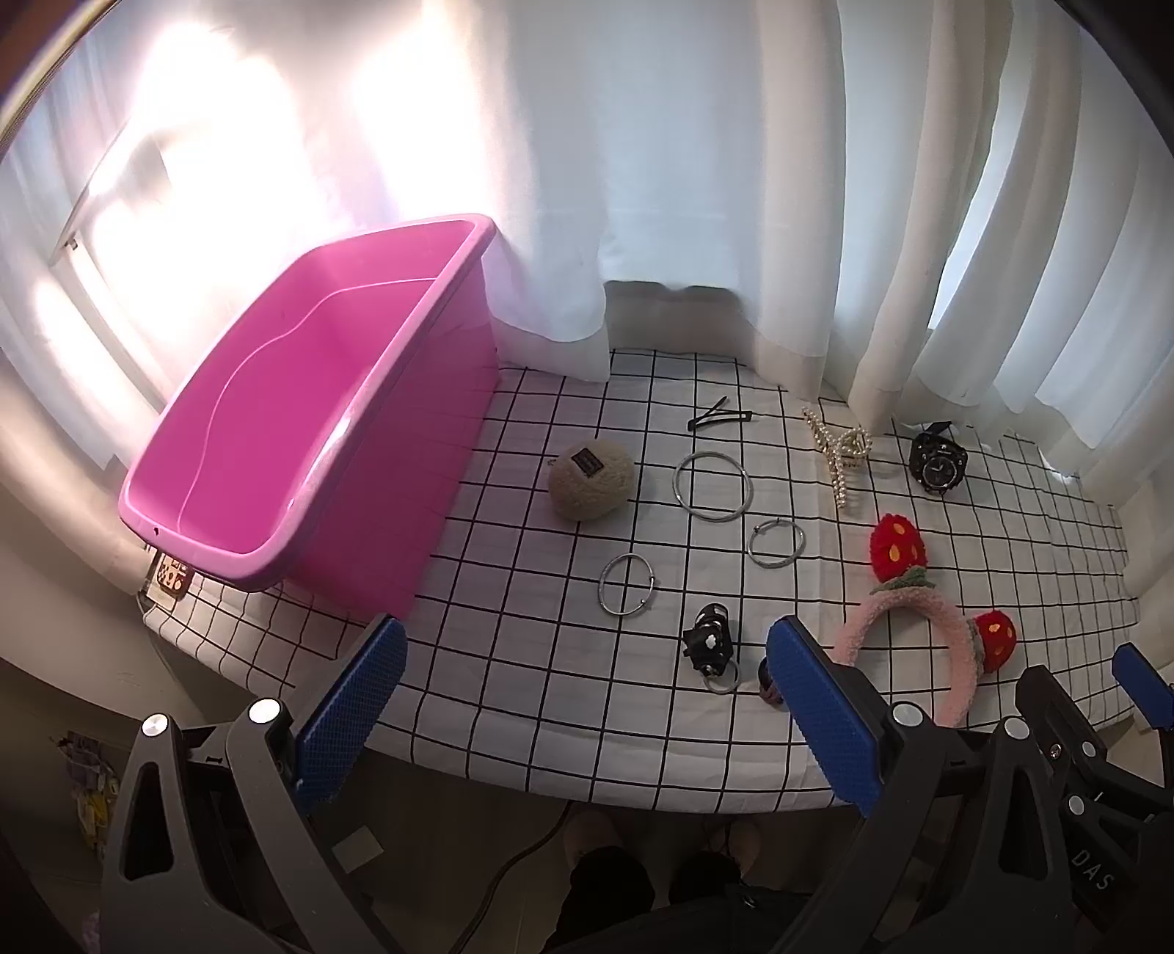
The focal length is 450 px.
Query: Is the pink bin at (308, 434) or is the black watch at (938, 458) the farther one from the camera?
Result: The pink bin, it's more distant.
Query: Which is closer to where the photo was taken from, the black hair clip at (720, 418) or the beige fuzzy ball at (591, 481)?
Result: The beige fuzzy ball, it seems.
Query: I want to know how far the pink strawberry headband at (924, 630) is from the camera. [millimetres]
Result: Roughly 303 millimetres from the viewpoint.
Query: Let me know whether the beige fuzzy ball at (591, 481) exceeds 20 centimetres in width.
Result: no
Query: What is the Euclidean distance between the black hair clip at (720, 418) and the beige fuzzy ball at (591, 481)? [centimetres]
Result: It's about 16 centimetres.
